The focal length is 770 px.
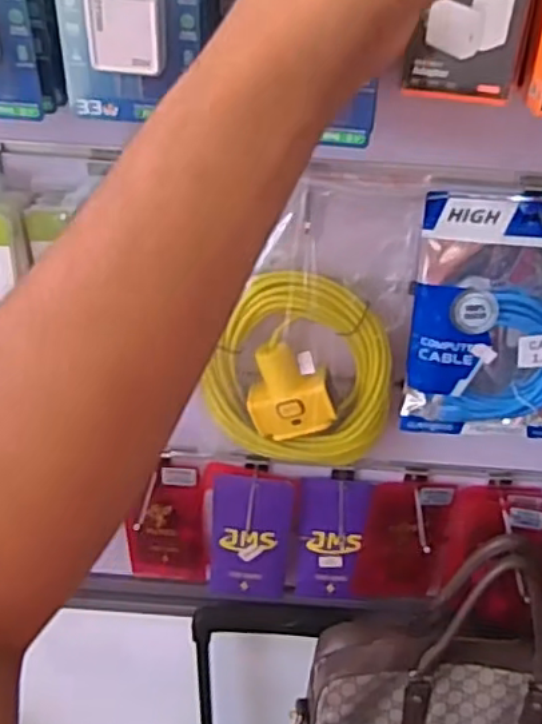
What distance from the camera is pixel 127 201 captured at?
23.9cm

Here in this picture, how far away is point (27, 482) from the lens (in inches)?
9.92

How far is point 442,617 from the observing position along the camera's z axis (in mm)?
768

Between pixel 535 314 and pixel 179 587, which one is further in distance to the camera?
pixel 179 587

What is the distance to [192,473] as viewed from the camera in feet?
2.578

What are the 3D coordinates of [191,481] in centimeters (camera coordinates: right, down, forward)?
(-8.1, 12.2, 78.7)

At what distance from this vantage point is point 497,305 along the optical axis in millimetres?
639

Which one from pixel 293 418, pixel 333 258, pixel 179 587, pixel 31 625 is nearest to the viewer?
pixel 31 625

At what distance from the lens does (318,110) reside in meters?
0.238

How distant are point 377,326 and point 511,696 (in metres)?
0.425

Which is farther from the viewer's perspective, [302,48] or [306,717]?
[306,717]

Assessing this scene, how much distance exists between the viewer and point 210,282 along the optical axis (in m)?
0.260

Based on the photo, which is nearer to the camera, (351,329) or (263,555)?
(351,329)

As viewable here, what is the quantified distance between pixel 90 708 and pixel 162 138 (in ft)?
3.692

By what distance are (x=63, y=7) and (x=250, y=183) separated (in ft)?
0.964

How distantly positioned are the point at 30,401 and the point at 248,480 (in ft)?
1.761

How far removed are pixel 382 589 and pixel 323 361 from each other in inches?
12.31

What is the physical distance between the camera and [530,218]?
1.959 feet

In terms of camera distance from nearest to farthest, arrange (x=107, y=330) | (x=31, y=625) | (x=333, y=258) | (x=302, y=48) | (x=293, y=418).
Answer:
1. (x=302, y=48)
2. (x=107, y=330)
3. (x=31, y=625)
4. (x=333, y=258)
5. (x=293, y=418)

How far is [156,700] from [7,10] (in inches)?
40.30

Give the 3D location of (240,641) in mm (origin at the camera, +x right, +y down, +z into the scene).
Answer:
(-39, 365, 1000)

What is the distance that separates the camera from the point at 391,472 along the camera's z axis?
779 millimetres

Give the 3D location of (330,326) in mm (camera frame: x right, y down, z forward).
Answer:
(51, -30, 659)
